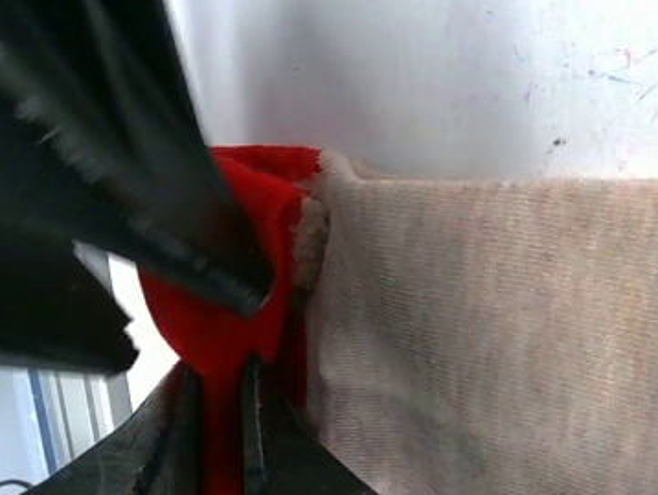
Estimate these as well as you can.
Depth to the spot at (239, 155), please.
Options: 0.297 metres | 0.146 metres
0.146 metres
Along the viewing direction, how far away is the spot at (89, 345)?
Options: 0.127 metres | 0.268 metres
0.127 metres
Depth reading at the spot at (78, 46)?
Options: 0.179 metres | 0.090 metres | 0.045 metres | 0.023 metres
0.090 metres
